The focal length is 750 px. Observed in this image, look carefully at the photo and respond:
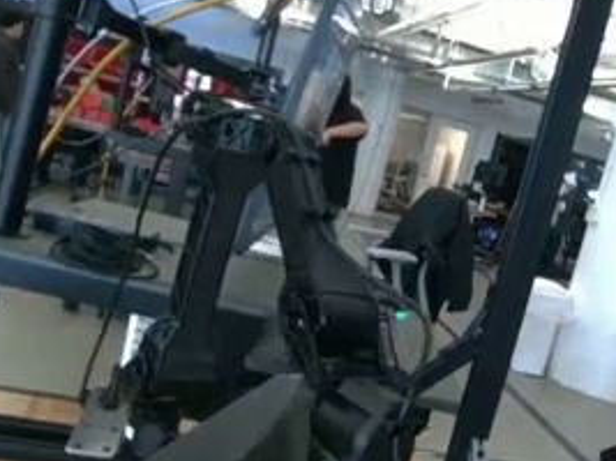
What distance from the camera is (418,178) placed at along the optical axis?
5.29 meters

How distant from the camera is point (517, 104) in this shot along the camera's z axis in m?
5.21

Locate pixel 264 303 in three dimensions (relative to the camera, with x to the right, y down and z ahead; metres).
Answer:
(-0.065, 0.117, 1.202)

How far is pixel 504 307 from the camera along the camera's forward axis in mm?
845

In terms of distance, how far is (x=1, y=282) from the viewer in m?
1.15

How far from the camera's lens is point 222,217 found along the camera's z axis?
0.76 meters

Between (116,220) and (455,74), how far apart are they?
4.34 m

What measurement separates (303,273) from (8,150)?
0.73 m

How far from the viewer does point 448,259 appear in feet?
11.38

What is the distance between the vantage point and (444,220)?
11.407ft

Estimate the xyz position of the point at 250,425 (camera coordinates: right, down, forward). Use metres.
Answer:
(-0.006, 0.023, 0.086)

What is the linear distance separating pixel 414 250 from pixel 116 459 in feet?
8.98

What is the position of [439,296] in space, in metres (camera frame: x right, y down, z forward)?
(0.626, 0.310, 3.464)

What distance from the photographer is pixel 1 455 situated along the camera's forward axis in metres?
0.84

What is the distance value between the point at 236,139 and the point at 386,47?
16.043 feet

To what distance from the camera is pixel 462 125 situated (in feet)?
17.31

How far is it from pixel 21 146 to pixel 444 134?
4.36m
